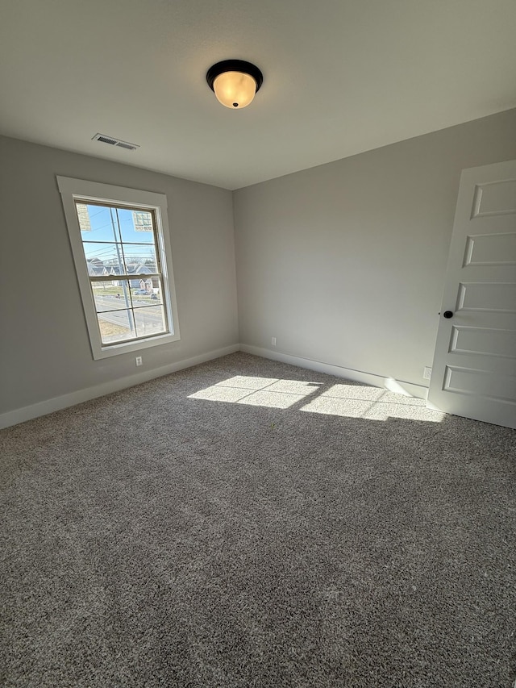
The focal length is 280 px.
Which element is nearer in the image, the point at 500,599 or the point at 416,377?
the point at 500,599

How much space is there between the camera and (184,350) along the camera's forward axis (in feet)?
13.2

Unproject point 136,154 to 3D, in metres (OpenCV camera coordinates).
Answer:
(-1.23, -1.92, 2.81)

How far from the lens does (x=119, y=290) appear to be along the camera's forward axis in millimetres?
3305

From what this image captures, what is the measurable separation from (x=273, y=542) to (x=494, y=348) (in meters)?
2.39

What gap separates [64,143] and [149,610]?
3509 mm

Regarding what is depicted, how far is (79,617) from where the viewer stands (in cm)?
120

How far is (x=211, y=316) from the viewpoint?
429 centimetres

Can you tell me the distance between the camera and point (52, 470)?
209 cm

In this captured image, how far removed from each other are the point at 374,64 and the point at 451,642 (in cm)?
285

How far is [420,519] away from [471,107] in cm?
292

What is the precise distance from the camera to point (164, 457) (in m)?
2.22

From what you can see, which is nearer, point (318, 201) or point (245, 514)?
point (245, 514)

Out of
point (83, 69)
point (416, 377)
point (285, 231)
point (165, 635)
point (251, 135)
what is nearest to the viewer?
point (165, 635)

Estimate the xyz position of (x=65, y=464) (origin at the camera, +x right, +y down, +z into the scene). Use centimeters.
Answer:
(-150, 93, 216)

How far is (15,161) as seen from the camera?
241cm

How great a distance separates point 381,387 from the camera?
3.29m

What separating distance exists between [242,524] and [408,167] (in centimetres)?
330

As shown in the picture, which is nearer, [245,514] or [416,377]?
[245,514]

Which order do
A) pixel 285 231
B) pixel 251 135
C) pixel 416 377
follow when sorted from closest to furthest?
pixel 251 135 < pixel 416 377 < pixel 285 231

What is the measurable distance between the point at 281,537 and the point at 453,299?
7.89 ft

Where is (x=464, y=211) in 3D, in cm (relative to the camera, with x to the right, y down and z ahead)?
(174, -111, 234)

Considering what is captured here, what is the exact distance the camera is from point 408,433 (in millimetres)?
2449
